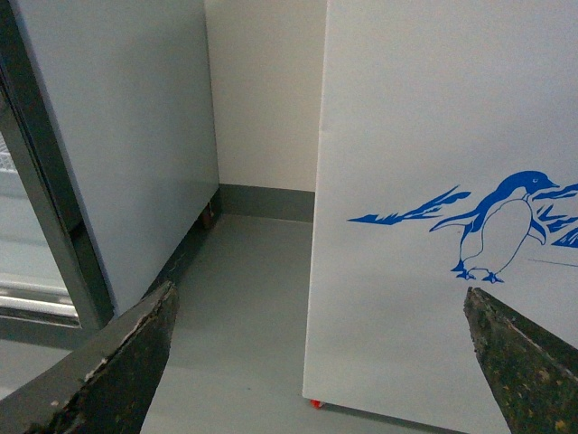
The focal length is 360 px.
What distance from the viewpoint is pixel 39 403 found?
0.192 feet

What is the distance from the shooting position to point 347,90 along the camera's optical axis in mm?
302

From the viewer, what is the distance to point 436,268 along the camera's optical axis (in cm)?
38.2

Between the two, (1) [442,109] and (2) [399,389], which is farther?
(2) [399,389]

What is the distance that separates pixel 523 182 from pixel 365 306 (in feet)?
0.70

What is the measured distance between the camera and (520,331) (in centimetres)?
8.0

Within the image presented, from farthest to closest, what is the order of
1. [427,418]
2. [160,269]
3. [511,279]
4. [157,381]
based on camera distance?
[160,269] → [427,418] → [511,279] → [157,381]

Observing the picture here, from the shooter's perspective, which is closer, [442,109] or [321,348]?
[442,109]

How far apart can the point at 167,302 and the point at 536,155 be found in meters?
0.33

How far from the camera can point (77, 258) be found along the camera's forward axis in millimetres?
506

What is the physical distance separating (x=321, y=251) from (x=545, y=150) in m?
0.23

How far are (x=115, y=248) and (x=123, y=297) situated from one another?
0.340 feet

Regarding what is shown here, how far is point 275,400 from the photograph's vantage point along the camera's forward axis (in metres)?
0.60

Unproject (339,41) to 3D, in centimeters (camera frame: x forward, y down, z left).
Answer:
(28.4, -14.3, -4.0)

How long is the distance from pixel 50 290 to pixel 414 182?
62.9 cm

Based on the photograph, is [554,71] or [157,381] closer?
[157,381]

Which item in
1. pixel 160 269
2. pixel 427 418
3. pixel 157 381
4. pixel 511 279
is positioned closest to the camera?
pixel 157 381

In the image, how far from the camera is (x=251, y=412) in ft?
1.91

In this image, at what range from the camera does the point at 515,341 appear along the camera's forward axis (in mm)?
80

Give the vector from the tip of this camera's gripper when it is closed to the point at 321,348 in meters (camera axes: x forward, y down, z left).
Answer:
(0.397, 0.153, -0.036)

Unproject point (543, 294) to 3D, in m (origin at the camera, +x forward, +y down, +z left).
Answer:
(0.371, 0.075, -0.265)

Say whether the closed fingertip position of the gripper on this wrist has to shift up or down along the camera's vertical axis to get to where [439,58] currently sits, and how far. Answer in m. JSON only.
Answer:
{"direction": "up", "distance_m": 0.148}

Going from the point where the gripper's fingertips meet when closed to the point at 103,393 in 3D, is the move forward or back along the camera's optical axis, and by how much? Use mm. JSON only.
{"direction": "back", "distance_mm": 35}

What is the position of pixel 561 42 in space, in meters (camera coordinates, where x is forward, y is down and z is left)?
(0.256, -0.129, -0.195)

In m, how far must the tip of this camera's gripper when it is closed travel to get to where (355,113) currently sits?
0.24

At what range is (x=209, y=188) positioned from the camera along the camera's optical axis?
40.86 inches

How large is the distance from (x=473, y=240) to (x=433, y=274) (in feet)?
0.19
